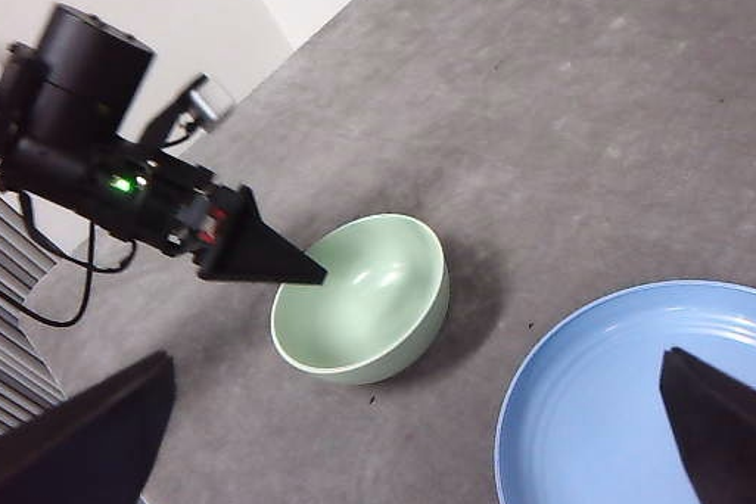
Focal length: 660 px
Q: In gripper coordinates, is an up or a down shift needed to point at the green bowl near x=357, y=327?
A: down
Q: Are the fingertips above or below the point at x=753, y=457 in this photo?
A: above
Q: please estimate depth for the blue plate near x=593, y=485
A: ~36.5 centimeters
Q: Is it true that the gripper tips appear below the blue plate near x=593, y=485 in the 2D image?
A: no
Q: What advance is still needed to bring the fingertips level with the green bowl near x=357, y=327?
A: ~34.3 centimeters
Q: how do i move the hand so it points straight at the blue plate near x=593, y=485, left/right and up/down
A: right by 9.6 centimeters / down by 20.0 centimeters
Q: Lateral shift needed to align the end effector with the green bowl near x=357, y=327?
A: left by 4.7 centimeters
